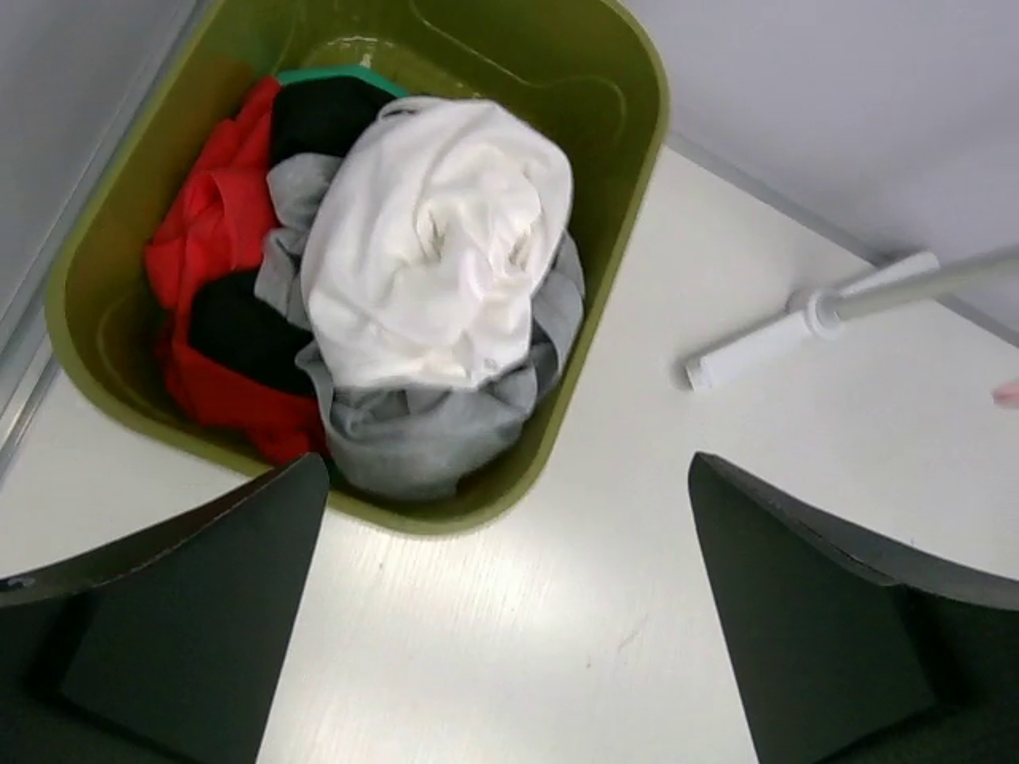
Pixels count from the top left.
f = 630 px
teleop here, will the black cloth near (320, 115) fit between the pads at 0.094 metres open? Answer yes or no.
Yes
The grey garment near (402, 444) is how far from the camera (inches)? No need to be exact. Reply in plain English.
The distance from the camera to the grey garment near (402, 444) is 14 inches.
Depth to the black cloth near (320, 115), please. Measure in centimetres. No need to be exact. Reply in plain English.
Along the camera's viewing axis, the black cloth near (320, 115) is 36 centimetres out.
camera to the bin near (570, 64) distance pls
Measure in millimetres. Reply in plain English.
The bin near (570, 64) sits 483 millimetres from the camera.
